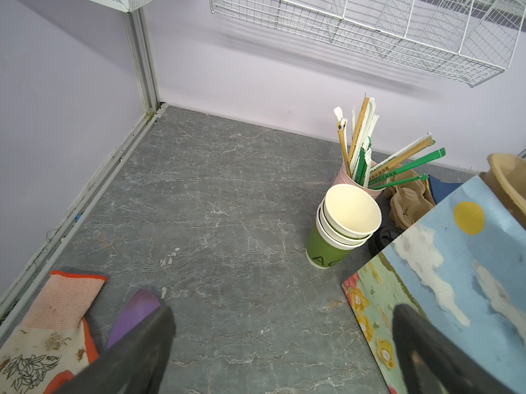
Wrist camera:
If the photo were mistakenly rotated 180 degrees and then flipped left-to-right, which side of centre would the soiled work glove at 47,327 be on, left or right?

Left

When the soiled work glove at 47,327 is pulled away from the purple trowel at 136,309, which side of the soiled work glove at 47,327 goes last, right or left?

Right

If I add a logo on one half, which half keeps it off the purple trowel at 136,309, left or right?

Right

